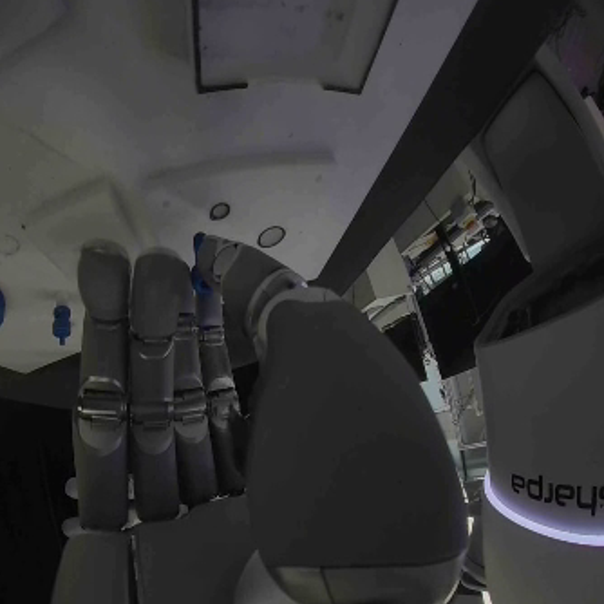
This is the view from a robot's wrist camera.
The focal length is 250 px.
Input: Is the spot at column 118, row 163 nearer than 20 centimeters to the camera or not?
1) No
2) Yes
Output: 2
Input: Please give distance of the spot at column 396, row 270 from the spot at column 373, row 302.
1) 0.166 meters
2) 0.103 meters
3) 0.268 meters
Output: 3
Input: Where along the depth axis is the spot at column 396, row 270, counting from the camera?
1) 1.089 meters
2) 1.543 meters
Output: 2
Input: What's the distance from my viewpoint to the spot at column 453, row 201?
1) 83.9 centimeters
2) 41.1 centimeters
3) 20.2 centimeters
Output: 1
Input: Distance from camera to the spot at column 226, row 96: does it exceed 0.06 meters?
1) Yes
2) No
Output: 1
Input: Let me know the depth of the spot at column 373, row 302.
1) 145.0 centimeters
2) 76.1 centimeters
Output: 1
